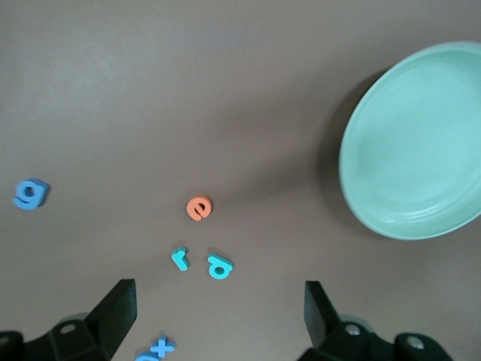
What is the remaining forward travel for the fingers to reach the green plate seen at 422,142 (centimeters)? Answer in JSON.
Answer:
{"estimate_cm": 15.5}
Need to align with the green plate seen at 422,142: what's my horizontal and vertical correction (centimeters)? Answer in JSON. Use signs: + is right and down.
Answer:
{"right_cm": 20.5, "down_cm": -8.4}
